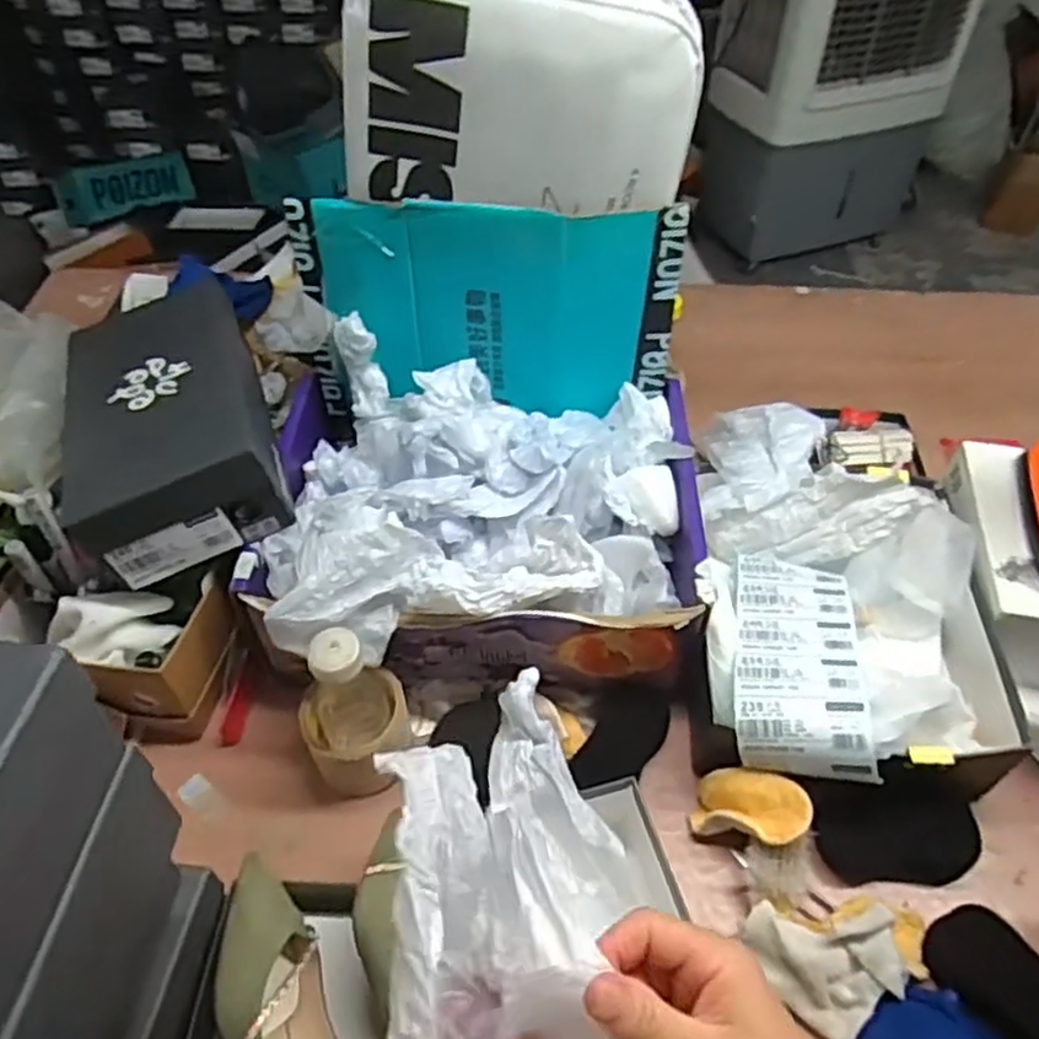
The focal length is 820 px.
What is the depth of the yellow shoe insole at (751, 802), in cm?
66.9
